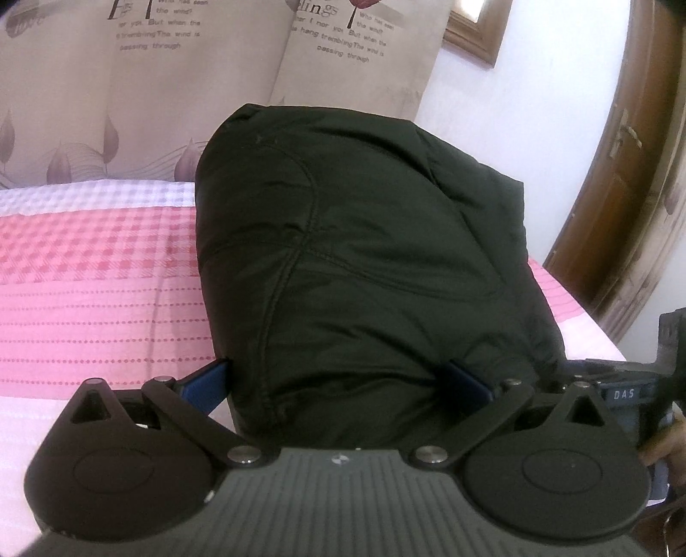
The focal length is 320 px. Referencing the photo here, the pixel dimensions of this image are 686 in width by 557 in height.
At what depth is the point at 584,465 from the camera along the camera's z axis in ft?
0.143

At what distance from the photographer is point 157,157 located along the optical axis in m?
0.420

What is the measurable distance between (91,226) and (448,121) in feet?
2.055

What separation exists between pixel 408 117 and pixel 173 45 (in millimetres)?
410

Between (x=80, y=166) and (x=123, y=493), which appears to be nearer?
(x=123, y=493)

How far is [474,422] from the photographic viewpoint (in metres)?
0.071

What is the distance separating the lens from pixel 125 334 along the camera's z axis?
0.735ft

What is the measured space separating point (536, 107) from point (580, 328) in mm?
521

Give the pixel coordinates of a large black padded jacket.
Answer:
(356, 257)

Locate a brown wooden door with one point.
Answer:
(622,193)

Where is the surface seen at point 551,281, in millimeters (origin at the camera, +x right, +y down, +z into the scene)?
(386, -8, 485)

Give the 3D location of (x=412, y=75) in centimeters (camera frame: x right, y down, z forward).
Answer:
(12.6, -35.8, 44.6)

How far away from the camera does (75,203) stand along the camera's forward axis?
343 millimetres

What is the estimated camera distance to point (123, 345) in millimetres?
216

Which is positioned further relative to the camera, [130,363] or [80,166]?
[80,166]

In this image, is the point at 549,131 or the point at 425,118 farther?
the point at 549,131

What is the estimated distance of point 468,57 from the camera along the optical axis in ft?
1.473

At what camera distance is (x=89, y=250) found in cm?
28.3

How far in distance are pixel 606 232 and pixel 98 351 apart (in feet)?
4.578
